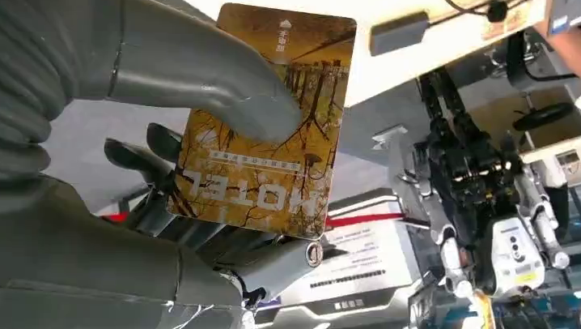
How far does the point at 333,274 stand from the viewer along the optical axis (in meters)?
8.049

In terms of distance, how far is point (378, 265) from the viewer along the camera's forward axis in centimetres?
767.9

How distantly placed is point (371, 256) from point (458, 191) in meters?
6.140

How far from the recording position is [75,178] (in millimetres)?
2715

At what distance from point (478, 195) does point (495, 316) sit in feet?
2.217

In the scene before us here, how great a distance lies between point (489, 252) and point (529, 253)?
0.637 ft

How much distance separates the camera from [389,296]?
7487 mm

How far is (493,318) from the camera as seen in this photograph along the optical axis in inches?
73.45

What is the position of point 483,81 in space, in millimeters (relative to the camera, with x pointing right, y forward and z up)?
(1555, 2825, 667)

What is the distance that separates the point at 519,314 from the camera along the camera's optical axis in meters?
1.864

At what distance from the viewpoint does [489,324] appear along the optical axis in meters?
1.849

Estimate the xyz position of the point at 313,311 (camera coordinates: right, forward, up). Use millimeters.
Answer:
(546, 8136, -3477)

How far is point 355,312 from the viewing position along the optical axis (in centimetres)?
771.8
